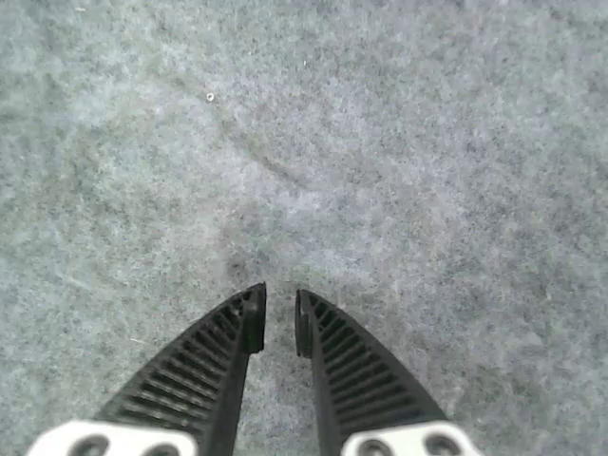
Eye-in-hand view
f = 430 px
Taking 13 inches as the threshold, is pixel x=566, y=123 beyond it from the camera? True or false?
False
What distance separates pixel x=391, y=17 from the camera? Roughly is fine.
6 inches
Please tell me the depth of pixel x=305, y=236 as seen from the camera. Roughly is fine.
6 inches
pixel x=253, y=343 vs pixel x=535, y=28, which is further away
Pixel x=535, y=28
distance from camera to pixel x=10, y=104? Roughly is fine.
6 inches
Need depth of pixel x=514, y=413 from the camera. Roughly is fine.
5 inches
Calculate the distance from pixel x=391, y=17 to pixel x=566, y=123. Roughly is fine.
3 inches
